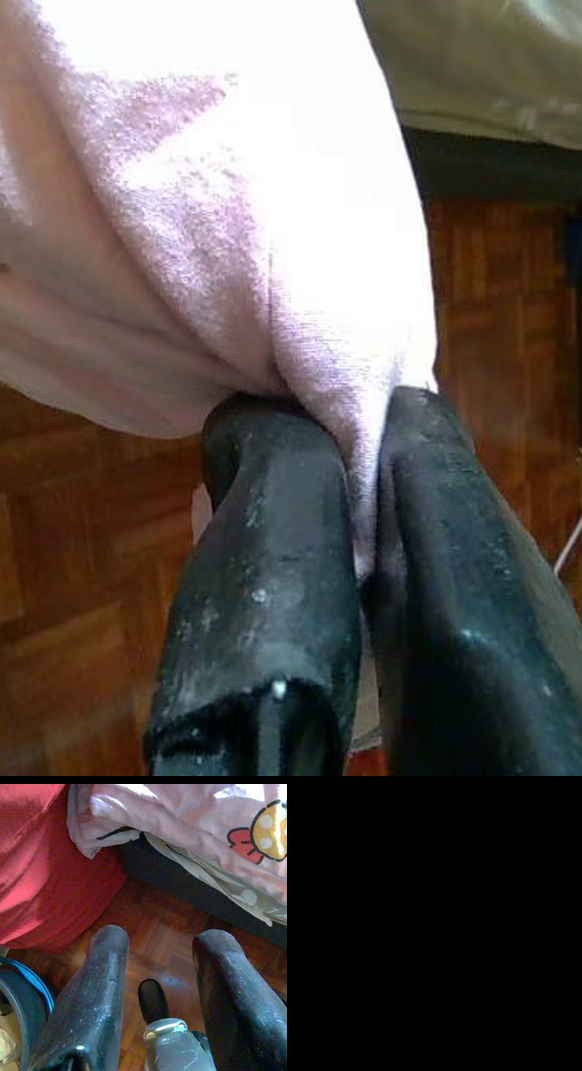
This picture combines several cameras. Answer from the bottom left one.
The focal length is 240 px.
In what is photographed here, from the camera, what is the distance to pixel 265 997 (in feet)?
0.199

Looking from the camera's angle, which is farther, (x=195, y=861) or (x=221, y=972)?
(x=195, y=861)

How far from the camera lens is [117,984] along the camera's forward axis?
0.068 m

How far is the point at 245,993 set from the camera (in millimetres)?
62

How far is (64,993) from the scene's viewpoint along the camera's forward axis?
65 millimetres

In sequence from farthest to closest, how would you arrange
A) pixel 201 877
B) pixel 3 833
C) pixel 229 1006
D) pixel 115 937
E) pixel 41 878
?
pixel 201 877
pixel 41 878
pixel 3 833
pixel 115 937
pixel 229 1006

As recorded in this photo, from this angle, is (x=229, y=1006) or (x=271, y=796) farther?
(x=271, y=796)

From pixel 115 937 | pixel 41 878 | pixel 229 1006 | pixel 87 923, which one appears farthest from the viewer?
pixel 87 923

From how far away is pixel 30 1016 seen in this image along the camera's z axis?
46.1cm

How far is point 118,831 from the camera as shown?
17.41 inches

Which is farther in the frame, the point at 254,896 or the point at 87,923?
the point at 87,923

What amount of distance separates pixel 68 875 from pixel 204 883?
0.282 m

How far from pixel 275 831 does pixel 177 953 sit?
46.2 cm

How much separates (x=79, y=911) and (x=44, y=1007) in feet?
0.771

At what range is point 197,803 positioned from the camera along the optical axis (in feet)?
1.040

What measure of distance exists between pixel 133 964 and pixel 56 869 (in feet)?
1.176

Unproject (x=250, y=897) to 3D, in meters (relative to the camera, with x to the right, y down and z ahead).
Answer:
(0.200, -0.056, 0.459)

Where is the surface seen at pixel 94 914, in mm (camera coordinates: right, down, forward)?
(-138, -36, 693)

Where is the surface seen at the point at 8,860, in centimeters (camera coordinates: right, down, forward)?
(-17.9, -8.9, 32.4)

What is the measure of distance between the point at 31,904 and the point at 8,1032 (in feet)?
0.903

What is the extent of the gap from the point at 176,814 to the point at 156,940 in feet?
1.413

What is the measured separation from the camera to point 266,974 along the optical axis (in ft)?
2.304

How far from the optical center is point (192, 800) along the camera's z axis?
31.8 centimetres
